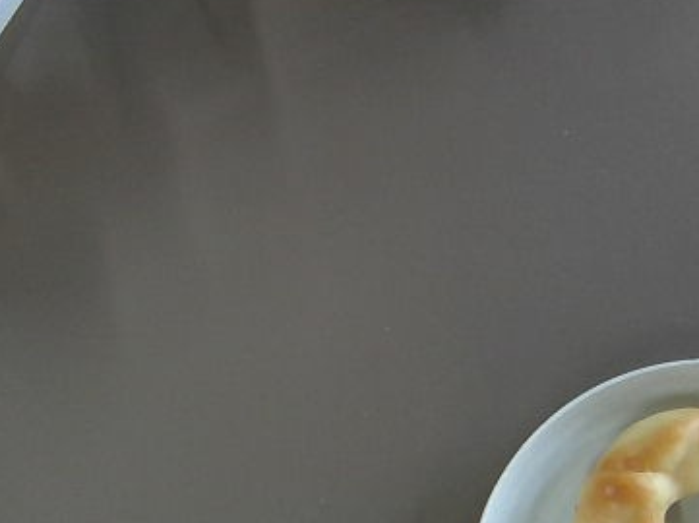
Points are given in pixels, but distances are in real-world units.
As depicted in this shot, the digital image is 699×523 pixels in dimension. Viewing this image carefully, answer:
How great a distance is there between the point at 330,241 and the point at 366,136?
0.054m

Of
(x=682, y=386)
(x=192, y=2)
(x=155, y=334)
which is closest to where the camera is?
(x=682, y=386)

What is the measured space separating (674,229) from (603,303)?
47mm

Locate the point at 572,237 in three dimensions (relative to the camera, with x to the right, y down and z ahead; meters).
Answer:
(0.101, -0.011, 0.414)

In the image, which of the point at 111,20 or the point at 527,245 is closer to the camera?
the point at 527,245

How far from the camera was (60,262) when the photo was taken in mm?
437

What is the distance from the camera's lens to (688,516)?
371 mm

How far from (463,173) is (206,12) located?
156mm

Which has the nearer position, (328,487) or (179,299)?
(328,487)

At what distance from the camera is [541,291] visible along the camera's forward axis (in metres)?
0.409

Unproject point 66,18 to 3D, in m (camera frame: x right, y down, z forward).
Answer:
(-0.145, -0.125, 0.472)

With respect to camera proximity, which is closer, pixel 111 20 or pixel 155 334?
pixel 155 334

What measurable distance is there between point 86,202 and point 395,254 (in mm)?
155

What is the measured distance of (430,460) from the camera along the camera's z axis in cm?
39.4

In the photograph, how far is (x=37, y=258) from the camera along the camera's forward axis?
439 millimetres

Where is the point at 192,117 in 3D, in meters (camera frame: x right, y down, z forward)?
(-0.077, -0.071, 0.449)

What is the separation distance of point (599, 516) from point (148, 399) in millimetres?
206

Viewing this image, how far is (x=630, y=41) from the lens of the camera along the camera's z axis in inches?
17.12

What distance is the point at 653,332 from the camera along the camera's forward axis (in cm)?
39.9

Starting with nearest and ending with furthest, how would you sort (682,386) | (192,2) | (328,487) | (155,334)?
(682,386), (328,487), (155,334), (192,2)

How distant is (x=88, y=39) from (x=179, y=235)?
0.385ft

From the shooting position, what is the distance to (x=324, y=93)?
0.445 m

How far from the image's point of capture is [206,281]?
0.427m
